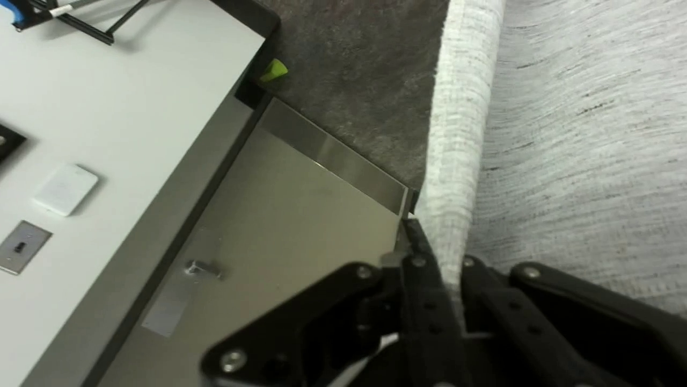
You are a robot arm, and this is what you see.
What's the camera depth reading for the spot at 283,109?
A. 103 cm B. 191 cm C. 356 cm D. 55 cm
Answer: B. 191 cm
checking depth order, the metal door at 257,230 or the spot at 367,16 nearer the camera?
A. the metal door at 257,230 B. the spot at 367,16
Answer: B. the spot at 367,16
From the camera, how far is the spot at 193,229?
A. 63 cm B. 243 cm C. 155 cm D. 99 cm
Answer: C. 155 cm
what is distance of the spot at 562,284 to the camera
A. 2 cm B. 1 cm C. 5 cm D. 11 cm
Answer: D. 11 cm
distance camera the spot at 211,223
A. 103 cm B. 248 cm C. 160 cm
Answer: C. 160 cm
